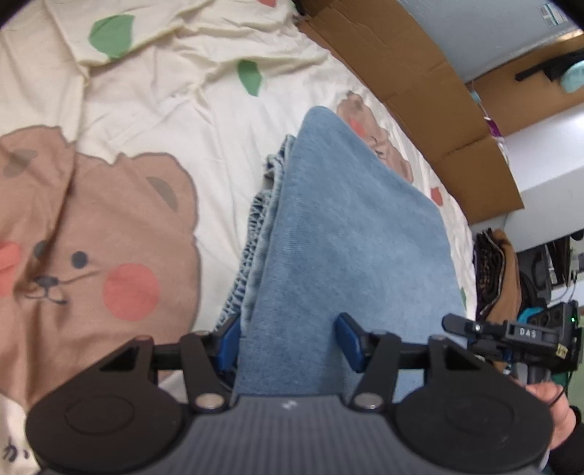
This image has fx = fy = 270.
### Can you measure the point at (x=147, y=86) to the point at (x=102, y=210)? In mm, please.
~129 mm

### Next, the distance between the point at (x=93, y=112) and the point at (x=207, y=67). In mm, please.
~132 mm

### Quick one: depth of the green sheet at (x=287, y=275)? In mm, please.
No green sheet visible

